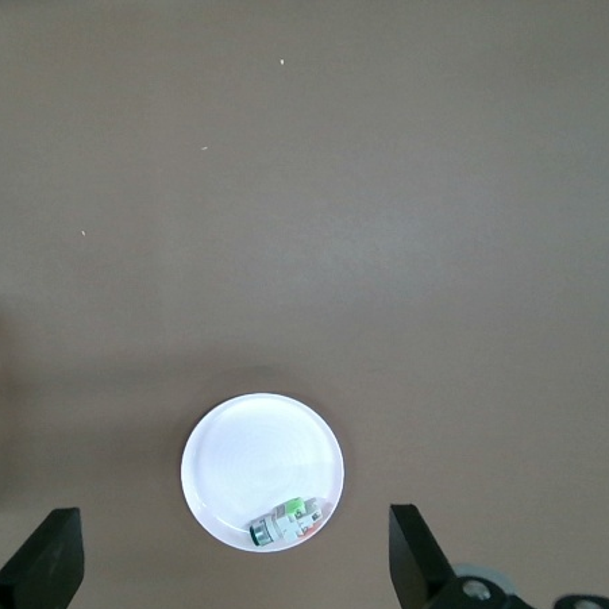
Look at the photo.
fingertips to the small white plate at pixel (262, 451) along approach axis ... 42.7 cm.
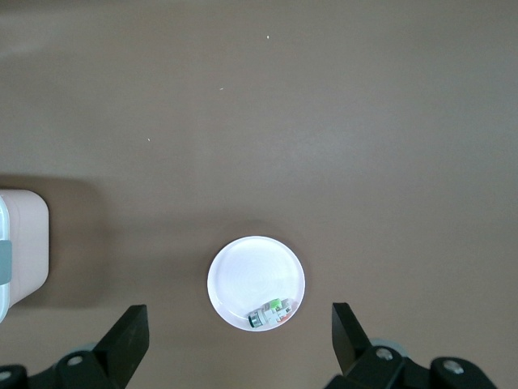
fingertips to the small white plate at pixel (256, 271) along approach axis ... 42.7 cm.
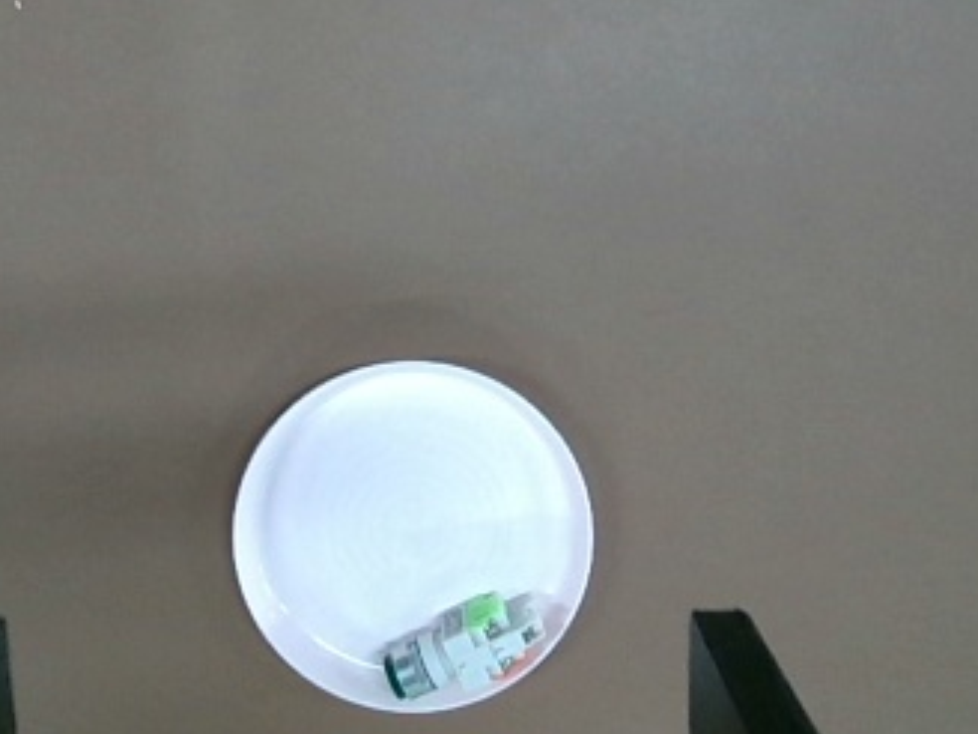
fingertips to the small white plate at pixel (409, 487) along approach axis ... 42.6 cm.
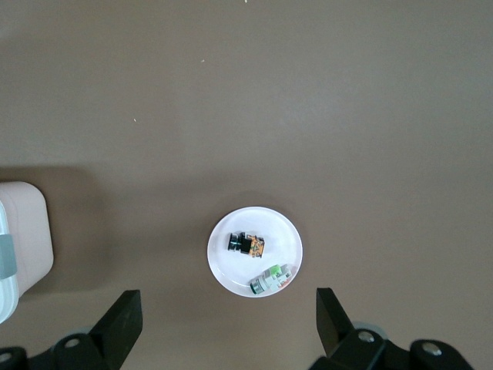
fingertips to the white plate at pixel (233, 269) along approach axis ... 41.9 cm.
